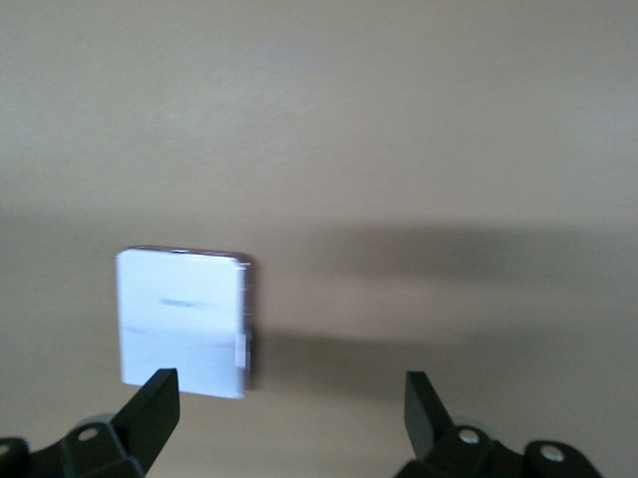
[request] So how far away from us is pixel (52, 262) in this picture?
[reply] 9.4 inches
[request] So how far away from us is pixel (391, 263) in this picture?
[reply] 8.6 inches
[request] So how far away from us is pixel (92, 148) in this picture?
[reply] 8.9 inches
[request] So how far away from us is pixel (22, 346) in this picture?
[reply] 9.9 inches
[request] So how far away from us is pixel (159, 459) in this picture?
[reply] 10.0 inches
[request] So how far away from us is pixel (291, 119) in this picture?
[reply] 8.3 inches
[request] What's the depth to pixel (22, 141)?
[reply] 9.0 inches
